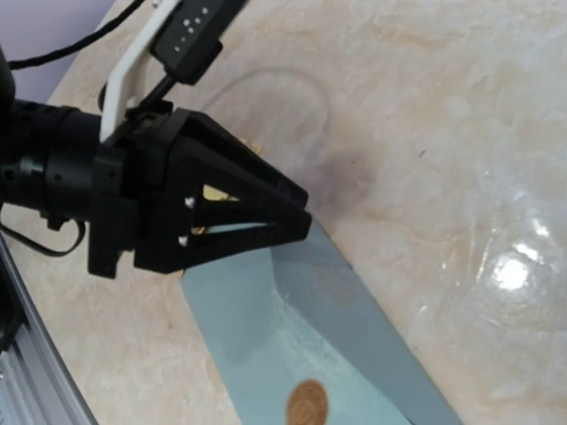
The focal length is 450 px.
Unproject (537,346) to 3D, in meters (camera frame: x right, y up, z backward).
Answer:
(0.124, -0.064, -0.194)

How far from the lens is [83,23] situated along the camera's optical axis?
2.102 feet

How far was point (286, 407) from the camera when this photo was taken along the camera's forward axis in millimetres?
248

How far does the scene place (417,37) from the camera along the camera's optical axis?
296 mm

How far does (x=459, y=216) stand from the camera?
0.782 ft

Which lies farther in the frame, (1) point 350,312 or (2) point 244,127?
(2) point 244,127

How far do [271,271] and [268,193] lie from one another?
0.086 metres

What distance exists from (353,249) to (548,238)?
11.0cm

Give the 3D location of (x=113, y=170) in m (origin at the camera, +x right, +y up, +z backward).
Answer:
(-0.067, 0.017, -0.177)

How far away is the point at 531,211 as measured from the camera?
21.8 cm

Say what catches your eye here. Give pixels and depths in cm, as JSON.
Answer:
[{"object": "small round sticker", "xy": [307, 404], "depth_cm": 24.0}]

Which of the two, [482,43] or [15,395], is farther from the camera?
[15,395]

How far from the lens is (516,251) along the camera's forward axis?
0.215m

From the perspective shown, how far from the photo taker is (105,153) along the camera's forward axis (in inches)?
6.93

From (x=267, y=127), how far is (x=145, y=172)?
0.164m

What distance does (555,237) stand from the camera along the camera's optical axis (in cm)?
20.6

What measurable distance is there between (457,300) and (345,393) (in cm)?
7.7

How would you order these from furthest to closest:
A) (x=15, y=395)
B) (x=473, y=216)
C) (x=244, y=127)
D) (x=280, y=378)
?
(x=15, y=395) → (x=244, y=127) → (x=280, y=378) → (x=473, y=216)
